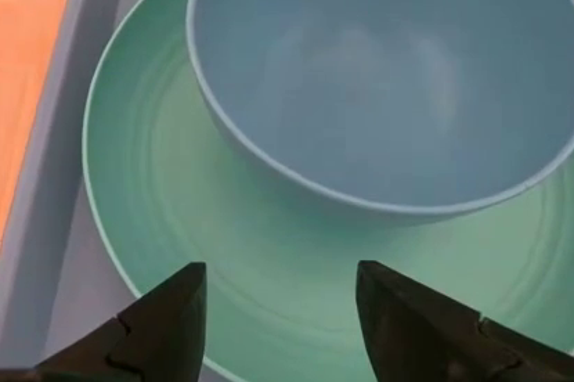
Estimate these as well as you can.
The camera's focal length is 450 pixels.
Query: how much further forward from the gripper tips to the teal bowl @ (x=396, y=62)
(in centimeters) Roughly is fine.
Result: Looks like 13 centimeters.
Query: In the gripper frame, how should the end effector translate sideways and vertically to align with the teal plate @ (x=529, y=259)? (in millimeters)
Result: Shift 120 millimeters to the right and 39 millimeters down.
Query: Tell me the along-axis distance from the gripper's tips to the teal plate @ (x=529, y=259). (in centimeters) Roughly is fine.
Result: Estimated 8 centimeters.
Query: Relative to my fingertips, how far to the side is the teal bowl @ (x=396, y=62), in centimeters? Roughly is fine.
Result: 7 centimeters to the right or so.
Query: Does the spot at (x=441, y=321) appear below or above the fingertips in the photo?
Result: In the photo, the spot at (x=441, y=321) is below the fingertips.
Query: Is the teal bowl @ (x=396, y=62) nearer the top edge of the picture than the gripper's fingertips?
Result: Yes.
